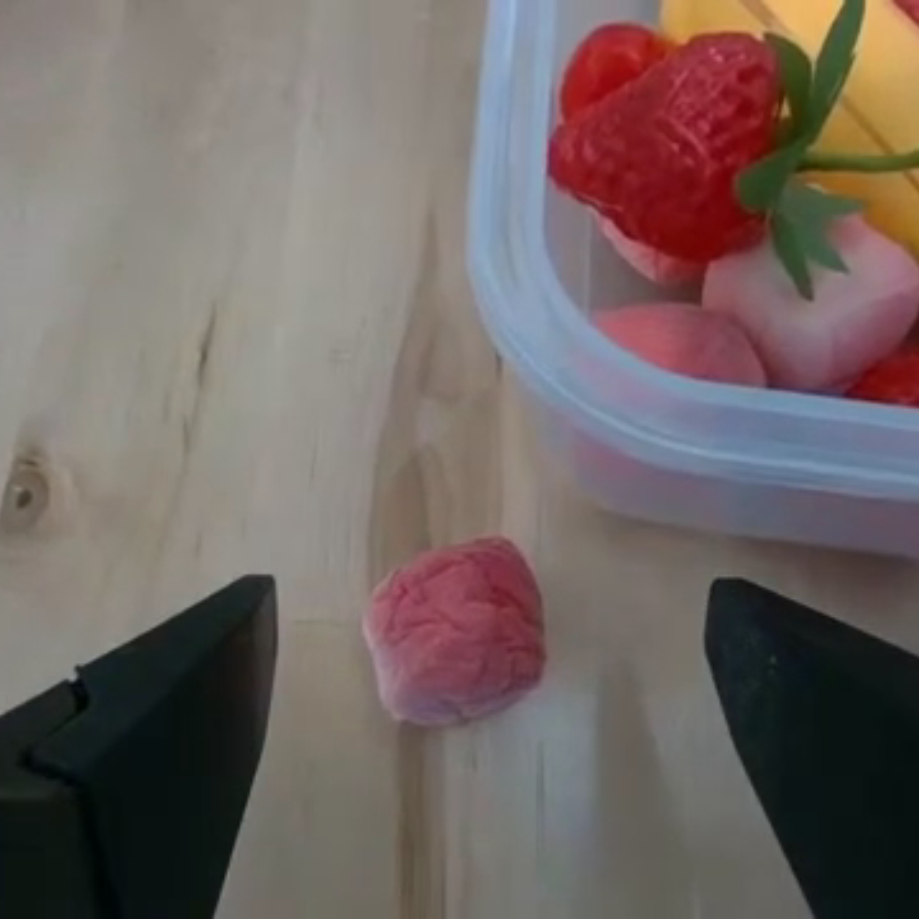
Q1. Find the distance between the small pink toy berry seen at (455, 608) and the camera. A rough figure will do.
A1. 12 cm

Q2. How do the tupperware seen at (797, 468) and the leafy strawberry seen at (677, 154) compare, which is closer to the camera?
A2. the tupperware

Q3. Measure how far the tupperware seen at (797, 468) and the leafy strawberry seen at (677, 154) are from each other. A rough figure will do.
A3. 5 cm

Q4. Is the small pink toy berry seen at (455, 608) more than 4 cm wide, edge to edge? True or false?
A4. false

